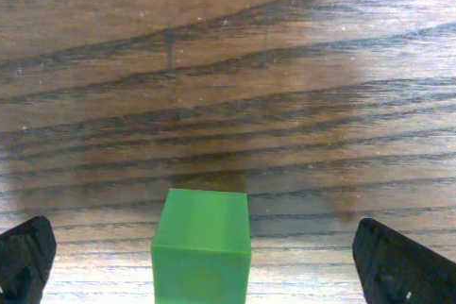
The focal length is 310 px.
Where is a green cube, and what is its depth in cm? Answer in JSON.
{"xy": [200, 245], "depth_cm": 7.9}
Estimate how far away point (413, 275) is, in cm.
6.9
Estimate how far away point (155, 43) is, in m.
0.08
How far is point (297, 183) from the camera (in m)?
0.10
